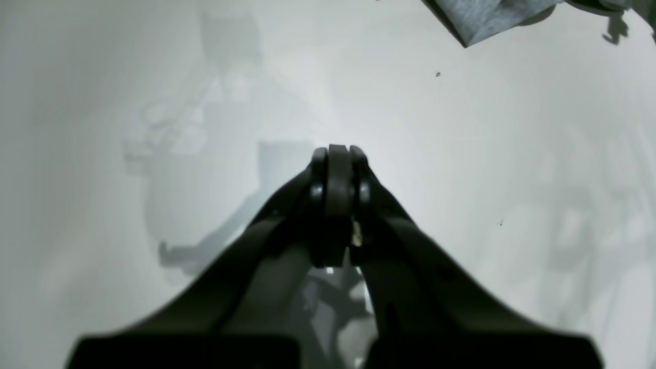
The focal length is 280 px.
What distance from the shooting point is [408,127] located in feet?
0.678

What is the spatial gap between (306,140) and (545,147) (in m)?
0.179

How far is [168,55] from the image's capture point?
0.666 feet

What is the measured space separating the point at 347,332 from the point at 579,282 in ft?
0.553

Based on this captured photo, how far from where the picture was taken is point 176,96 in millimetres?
201

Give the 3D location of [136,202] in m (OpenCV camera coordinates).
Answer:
(-0.134, 0.010, 0.189)

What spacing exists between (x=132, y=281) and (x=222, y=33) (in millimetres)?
185

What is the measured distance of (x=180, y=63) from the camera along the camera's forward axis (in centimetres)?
20.3

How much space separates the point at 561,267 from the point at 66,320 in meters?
0.335

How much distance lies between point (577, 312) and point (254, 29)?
311 mm

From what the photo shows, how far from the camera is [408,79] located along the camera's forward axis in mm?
212

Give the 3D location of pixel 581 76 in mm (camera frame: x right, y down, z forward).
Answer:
(198, -89, 219)

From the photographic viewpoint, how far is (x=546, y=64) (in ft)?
0.718

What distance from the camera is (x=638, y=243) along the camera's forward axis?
0.200 m

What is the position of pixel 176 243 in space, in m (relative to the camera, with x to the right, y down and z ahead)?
(-0.105, 0.037, 0.185)

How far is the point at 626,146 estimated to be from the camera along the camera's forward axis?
211 millimetres

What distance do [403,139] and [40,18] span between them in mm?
274

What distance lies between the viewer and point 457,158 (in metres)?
0.206
